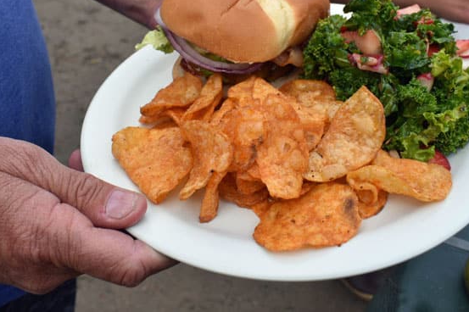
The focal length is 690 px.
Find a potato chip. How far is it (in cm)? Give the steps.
Pixel: (282, 149)
Edge pixels: (280, 95), (284, 198)
Apparent span = √((284 - 280)² + (198 - 95)²) = 103 px
Actual span ≈ 5.9 cm
Depth = focal length × actual span / apparent span = 690 × 5.9 / 103 = 39.5 cm
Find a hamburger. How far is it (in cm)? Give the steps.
Pixel: (238, 17)
Edge pixels: (138, 44), (328, 5)
Apparent span = √((328 - 138)² + (44 - 5)²) = 194 px
Actual span ≈ 13.1 cm
Depth = focal length × actual span / apparent span = 690 × 13.1 / 194 = 46.6 cm
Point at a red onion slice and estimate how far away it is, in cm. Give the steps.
Pixel: (202, 58)
Edge pixels: (154, 19), (251, 73)
Apparent span = √((251 - 154)² + (73 - 19)²) = 111 px
Actual span ≈ 7.6 cm
Depth = focal length × actual span / apparent span = 690 × 7.6 / 111 = 47.2 cm
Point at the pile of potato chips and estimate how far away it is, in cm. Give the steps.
Pixel: (272, 158)
Edge pixels: (117, 132), (450, 186)
Apparent span = √((450 - 117)² + (186 - 132)²) = 337 px
Actual span ≈ 19.4 cm
Depth = focal length × actual span / apparent span = 690 × 19.4 / 337 = 39.7 cm
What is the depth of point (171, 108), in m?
0.446
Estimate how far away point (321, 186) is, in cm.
39.3
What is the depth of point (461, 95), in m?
0.412
